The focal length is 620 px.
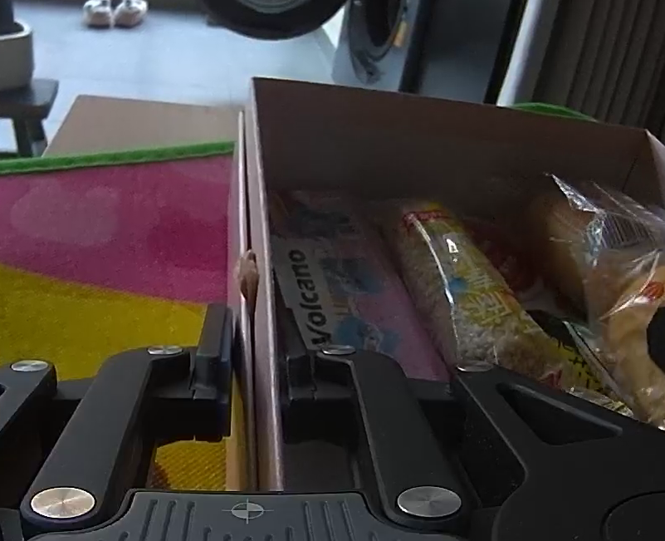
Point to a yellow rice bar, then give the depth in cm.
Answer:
(468, 281), 19.9 cm

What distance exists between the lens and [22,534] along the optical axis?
0.057m

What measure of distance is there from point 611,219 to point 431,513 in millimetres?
173

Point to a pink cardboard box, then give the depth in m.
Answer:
[410,115], 0.237 m

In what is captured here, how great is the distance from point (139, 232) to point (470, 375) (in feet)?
0.597

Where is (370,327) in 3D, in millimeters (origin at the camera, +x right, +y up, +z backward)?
(12, -18, -198)

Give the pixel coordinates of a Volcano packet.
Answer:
[327,281]

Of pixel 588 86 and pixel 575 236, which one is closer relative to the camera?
pixel 575 236

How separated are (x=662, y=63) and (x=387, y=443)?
1.010 metres

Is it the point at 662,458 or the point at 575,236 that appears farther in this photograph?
the point at 575,236

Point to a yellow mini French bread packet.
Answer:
[651,306]

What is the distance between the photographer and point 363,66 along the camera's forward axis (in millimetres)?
1554

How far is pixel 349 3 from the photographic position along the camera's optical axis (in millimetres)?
1698

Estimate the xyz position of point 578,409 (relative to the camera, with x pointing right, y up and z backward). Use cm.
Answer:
(3.8, -2.2, -8.9)

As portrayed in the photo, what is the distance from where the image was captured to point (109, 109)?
35.1 cm

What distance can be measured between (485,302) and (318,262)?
6.1cm

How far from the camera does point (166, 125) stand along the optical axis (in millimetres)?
347

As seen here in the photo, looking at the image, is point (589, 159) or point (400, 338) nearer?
point (400, 338)

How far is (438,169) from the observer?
0.250 m

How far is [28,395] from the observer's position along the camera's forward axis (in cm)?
7.7

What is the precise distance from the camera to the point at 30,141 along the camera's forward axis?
981mm
